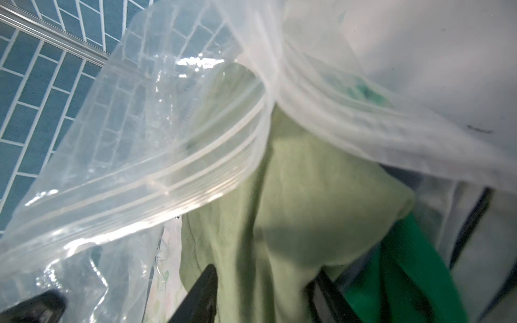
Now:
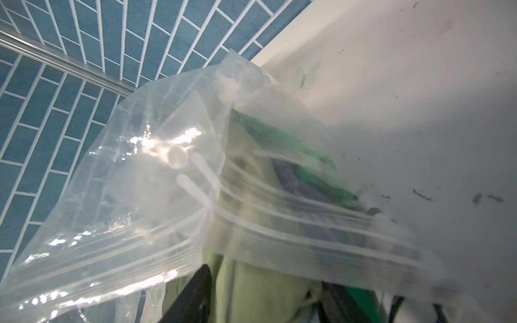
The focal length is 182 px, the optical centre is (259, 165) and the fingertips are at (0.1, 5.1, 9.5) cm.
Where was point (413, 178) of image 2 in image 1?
[467, 113]
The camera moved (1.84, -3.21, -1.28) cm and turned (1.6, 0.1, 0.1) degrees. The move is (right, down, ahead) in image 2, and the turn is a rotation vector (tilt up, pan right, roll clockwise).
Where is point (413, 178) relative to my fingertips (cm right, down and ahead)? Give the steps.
Match in image 1: (467, 113)
Lens distortion: small
With the camera's turn undone = (467, 113) rotated by (-1.6, -0.1, -0.1) degrees = (465, 118)
Disparity in y = 118 − 178 = -60 px
Pixels from centre = 118 − 165 = -47 px
Depth = (focal length × move down − pixels from centre × move ahead) ÷ disparity = (182 × (-3.21) − (-47) × (-1.28)) ÷ (-60) = (-584.22 − 60.16) ÷ (-60) = -644.38 ÷ (-60) = 10.7 cm
Right of the camera = (x − centre x) × depth ÷ focal length = (413 − 259) × 10.7 ÷ 182 = 9.1 cm
Down from the camera = (y − centre y) × depth ÷ focal length = (178 − 165) × 10.7 ÷ 182 = 0.8 cm
Offset = (right, down, depth) − fingertips = (9.1, 0.8, 10.7) − (0.1, 5.1, 9.5) = (9.0, -4.3, 1.2) cm
Between the fingers? no
